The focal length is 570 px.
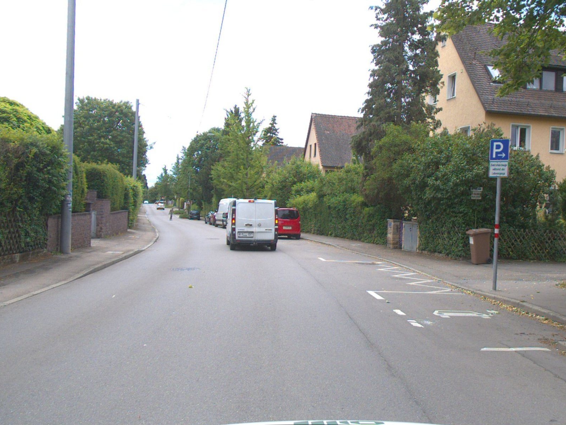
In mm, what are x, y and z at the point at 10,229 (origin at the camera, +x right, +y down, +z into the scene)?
(-6398, 375, 13728)

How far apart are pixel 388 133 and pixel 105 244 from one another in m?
13.3

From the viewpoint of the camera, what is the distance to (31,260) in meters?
15.1

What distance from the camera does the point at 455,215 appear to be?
63.6 feet

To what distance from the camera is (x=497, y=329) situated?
26.1ft

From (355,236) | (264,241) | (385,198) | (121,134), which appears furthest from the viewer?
(121,134)

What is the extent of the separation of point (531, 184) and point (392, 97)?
8.43 meters

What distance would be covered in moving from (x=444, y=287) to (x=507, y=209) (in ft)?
26.5

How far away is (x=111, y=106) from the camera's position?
189 ft

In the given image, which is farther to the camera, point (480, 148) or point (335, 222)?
point (335, 222)

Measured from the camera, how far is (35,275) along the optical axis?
13691 millimetres

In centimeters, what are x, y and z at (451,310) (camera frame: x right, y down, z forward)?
(282, 156, 947)

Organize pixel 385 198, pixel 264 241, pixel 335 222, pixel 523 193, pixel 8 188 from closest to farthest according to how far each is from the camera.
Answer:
pixel 8 188 < pixel 523 193 < pixel 264 241 < pixel 385 198 < pixel 335 222

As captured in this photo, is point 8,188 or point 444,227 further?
point 444,227

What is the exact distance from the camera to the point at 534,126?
2699 centimetres

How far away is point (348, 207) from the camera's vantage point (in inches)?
1181

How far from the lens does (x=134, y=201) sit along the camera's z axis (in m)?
39.0

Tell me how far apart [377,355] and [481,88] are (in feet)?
76.5

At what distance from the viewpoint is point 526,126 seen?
2714 cm

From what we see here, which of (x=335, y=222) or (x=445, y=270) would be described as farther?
(x=335, y=222)

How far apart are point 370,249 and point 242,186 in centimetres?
4394

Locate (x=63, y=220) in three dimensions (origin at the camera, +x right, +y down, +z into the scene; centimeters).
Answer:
(-663, 24, 1760)

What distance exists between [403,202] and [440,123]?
4059 mm
